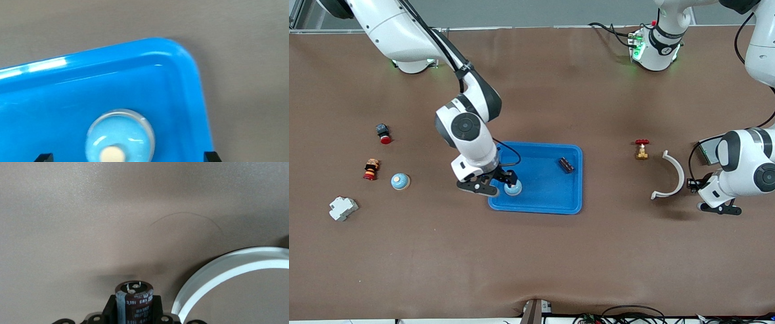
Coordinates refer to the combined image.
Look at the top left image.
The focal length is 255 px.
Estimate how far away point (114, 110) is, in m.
0.247
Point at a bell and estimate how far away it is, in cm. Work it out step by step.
Position in the image: (120, 145)
Opposite edges: (85, 145), (154, 145)
Span in pixels = 154 − 85 = 69 px
Real span ≈ 6.3 cm
Distance = focal length × real span ÷ span in pixels = 255 × 6.3 ÷ 69 = 23.3 cm
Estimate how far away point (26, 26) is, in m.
0.259
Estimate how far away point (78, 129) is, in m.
0.256
